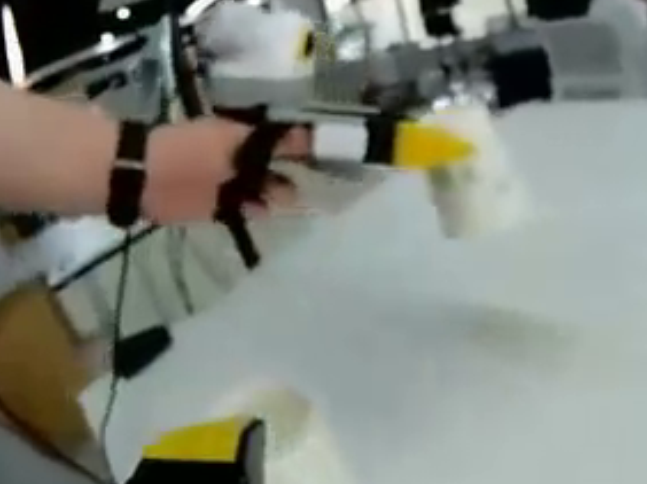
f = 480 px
Say the depth of point <317, 1>. I need it in inches.
Answer: 235.0 in
Find the depth of point <409, 37>. I need it in inches.
Answer: 237.8 in
Is point <203, 186> nearer to the camera than point <602, 143>, or the other way round?
Answer: point <203, 186>
Need the closer of point <125, 35> and point <384, 416> to the camera.
Answer: point <384, 416>
